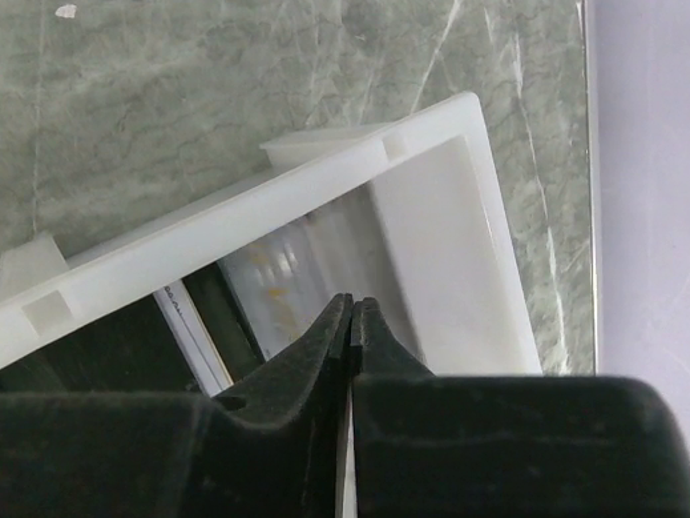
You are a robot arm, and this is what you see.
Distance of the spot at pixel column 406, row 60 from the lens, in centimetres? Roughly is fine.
23

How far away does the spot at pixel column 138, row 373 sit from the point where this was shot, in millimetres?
172

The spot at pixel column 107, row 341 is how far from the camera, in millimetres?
166

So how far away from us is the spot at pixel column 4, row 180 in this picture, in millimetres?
162

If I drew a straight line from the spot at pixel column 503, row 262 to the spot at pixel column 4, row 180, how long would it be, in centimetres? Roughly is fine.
16

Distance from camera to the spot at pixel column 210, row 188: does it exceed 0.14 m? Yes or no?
Yes.

